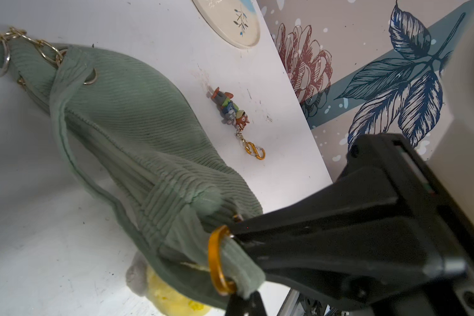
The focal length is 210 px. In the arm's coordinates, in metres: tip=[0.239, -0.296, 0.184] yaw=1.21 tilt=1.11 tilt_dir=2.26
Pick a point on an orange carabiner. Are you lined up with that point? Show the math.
Orange carabiner: at (217, 260)
Going straight down, the gripper lands at: (121, 288)
Error right in the picture ≈ -0.021 m, after correcting for the viewing angle (in raw pixels, the point is right of the landing spot)
Error up in the picture ≈ 0.013 m
Picture right, in the arm's axes = (cos(yaw), sin(yaw)) = (cos(1.21), sin(1.21)) = (0.353, 0.936)
Picture up, in the arm's axes = (-sin(yaw), cos(yaw)) = (-0.936, 0.353)
Move = error right × picture right + error up × picture up = -0.021 × (0.353, 0.936) + 0.013 × (-0.936, 0.353) = (-0.020, -0.015) m
Goal = tip + move = (0.239, -0.296) + (-0.020, -0.015) = (0.219, -0.311) m
Length of the move = √((-0.020)² + (-0.015)²) = 0.025 m
Lined up (within 0.02 m)? 0.025 ≥ 0.02, so no
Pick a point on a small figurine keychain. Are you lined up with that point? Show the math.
Small figurine keychain: at (231, 110)
Going straight down, the gripper lands at: (121, 288)
Error right in the picture ≈ 0.111 m
Error up in the picture ≈ 0.257 m
Picture right, in the arm's axes = (cos(yaw), sin(yaw)) = (cos(1.21), sin(1.21)) = (0.353, 0.936)
Picture up, in the arm's axes = (-sin(yaw), cos(yaw)) = (-0.936, 0.353)
Move = error right × picture right + error up × picture up = 0.111 × (0.353, 0.936) + 0.257 × (-0.936, 0.353) = (-0.201, 0.195) m
Goal = tip + move = (0.239, -0.296) + (-0.201, 0.195) = (0.038, -0.101) m
Length of the move = √((-0.201)² + 0.195²) = 0.280 m
Lined up (within 0.02 m)? 0.280 ≥ 0.02, so no
